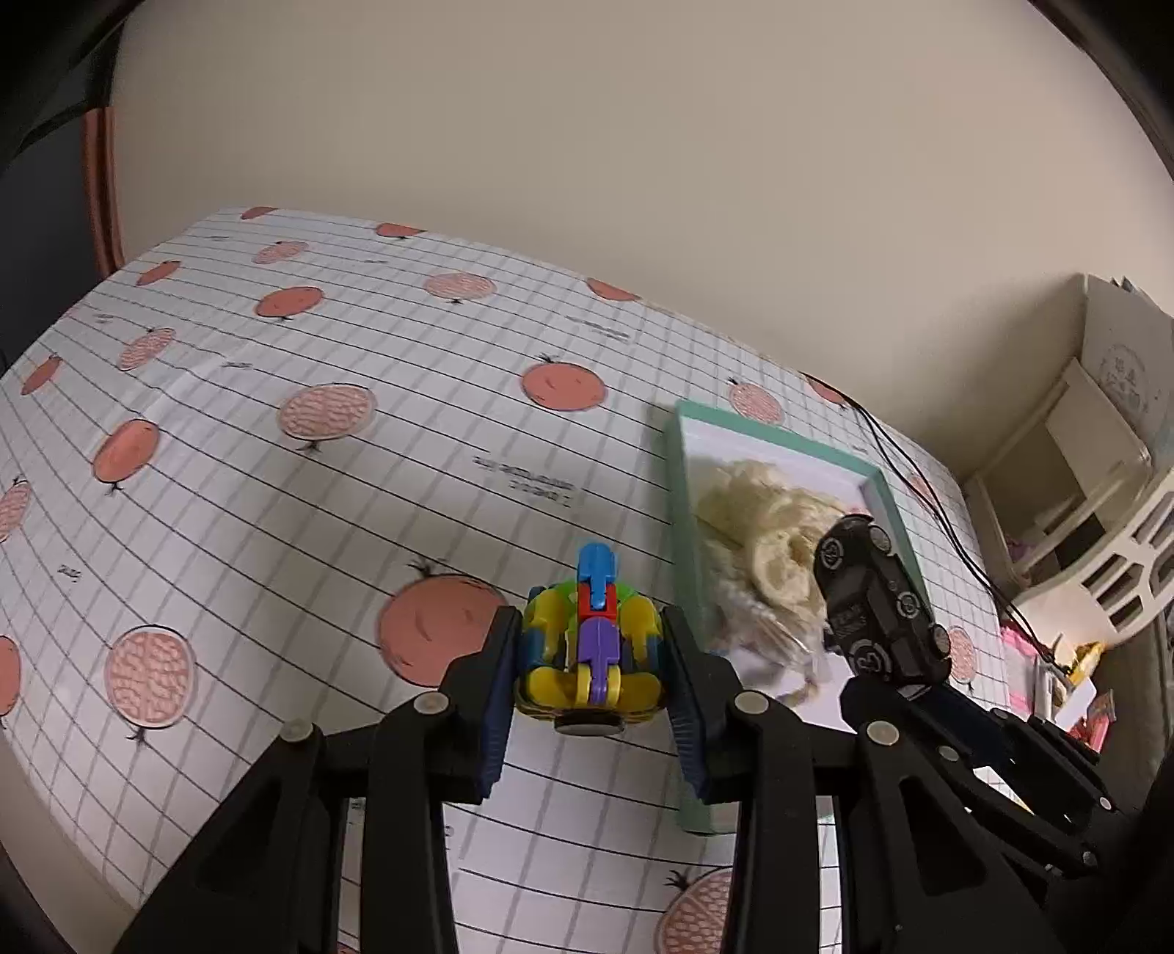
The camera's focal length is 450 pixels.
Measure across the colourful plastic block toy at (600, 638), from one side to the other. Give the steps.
True size ≈ 3.4 cm
Edges: (522, 638), (662, 638)
Size in the image = 662 − 522 = 140 px
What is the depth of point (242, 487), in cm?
22.4
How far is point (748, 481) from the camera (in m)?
0.27
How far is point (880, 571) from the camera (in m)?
0.13
